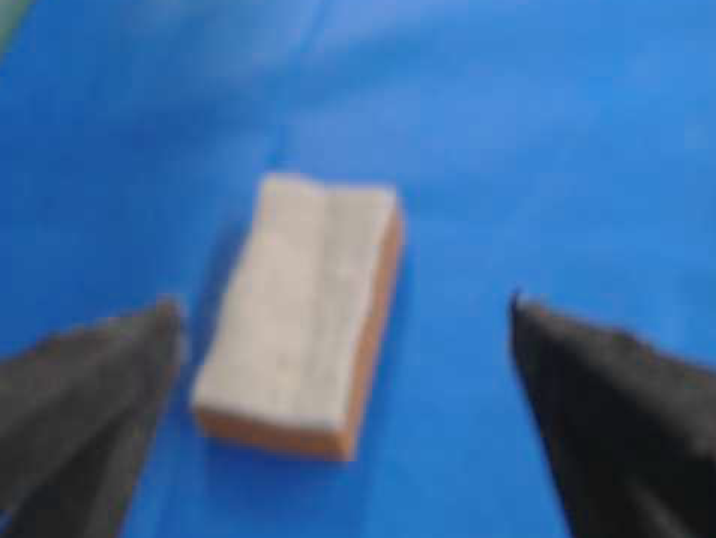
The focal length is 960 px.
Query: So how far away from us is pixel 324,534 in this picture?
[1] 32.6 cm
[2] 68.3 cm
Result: 1
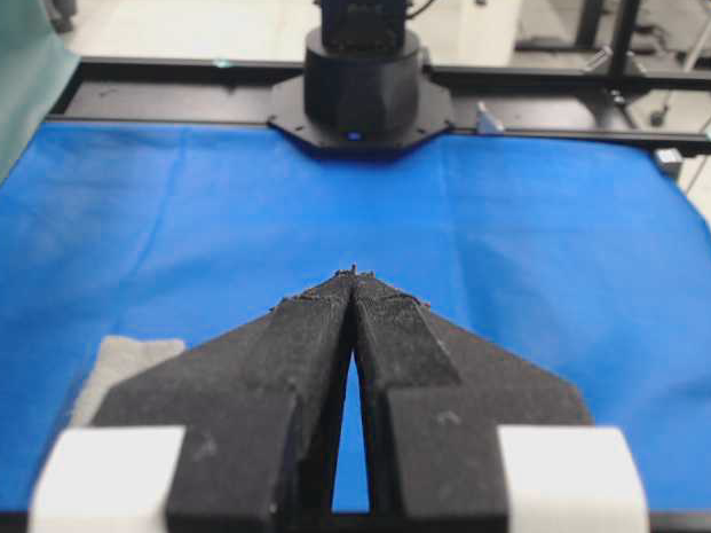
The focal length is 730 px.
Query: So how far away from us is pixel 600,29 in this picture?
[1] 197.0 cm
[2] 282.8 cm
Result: 2
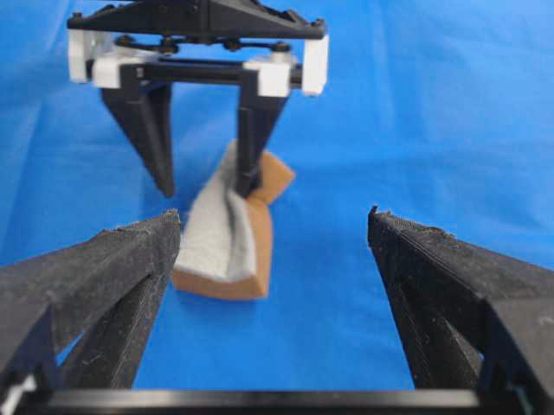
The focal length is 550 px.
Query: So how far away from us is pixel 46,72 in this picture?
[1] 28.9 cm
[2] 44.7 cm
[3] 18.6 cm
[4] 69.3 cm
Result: 2
